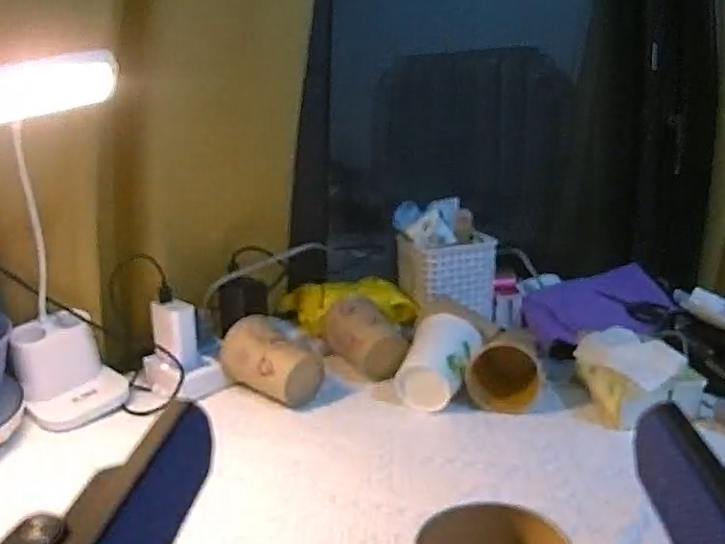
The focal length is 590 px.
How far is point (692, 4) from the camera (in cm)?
109.4
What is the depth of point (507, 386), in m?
0.558
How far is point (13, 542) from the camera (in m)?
0.065
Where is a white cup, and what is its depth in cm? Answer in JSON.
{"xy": [431, 375], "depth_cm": 51.9}
